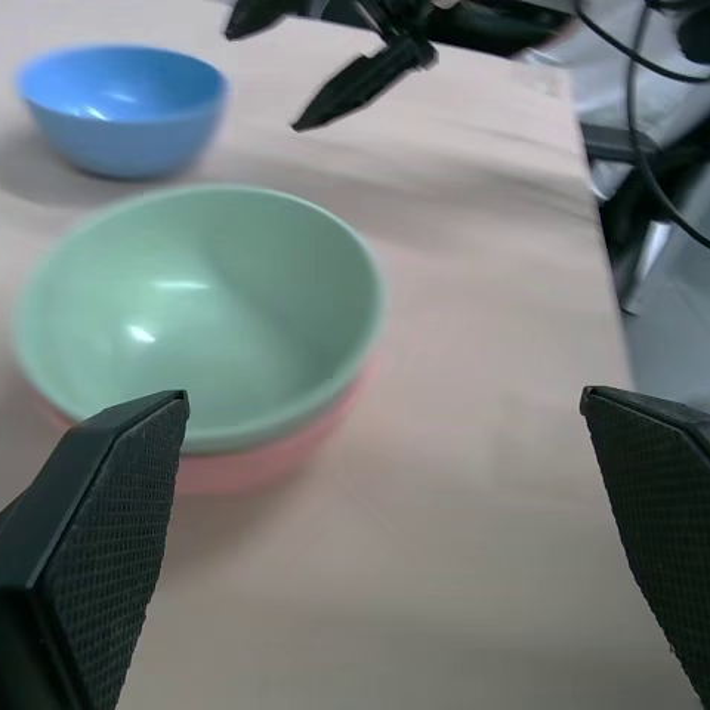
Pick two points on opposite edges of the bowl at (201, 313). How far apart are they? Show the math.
Real size ≈ 13.5 cm
Edges: (40, 267), (366, 361)
Size in pixels = √((366 - 40)² + (361 - 267)²) = 339 px
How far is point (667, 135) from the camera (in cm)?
85.7
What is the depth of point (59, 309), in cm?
23.4
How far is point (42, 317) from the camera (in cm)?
22.3
